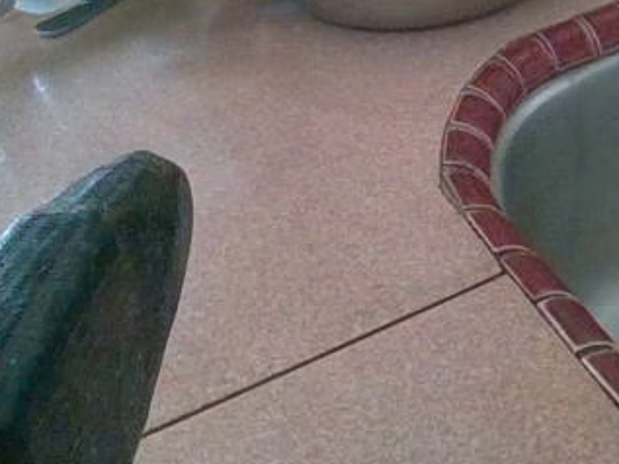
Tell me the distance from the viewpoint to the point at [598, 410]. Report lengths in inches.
The range from the camera to the point at [598, 410] is 6.9 inches.
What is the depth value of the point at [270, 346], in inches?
The point at [270, 346] appears at a camera distance of 8.3 inches.
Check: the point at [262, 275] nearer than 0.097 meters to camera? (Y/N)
N.
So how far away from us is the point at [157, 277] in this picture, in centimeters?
In camera coordinates, the point at [157, 277] has a depth of 9.0 centimeters.
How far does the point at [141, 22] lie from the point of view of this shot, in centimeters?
The depth of the point at [141, 22] is 37.3 centimeters.
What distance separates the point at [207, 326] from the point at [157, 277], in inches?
The distance of the point at [207, 326] from the point at [157, 277] is about 5.2 inches.
